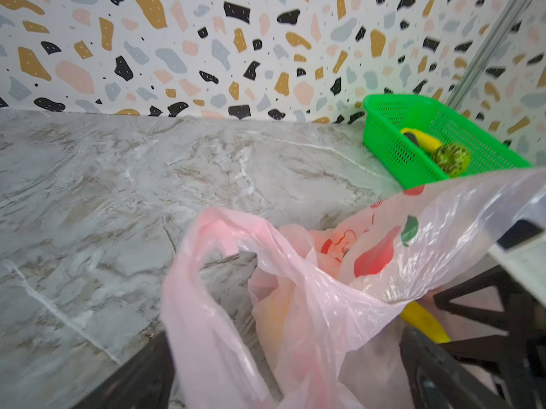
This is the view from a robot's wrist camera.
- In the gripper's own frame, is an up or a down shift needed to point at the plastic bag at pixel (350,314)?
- Shift down.
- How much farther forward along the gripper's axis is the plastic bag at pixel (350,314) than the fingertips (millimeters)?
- 48 mm or so.
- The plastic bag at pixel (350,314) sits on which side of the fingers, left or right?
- That's right.
